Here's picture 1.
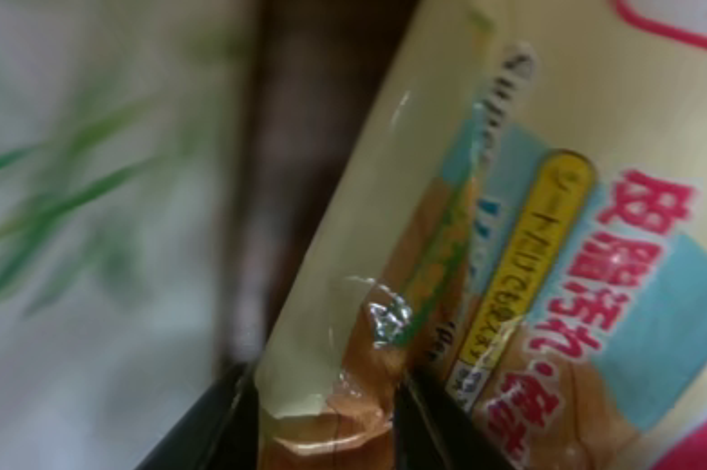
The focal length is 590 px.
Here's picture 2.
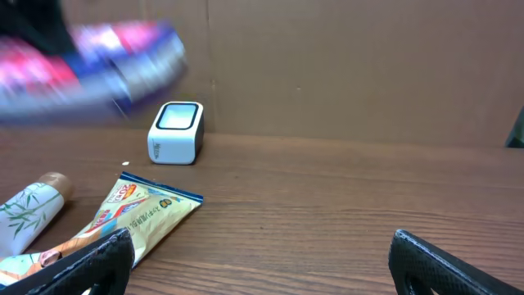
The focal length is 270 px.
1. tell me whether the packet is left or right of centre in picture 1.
right
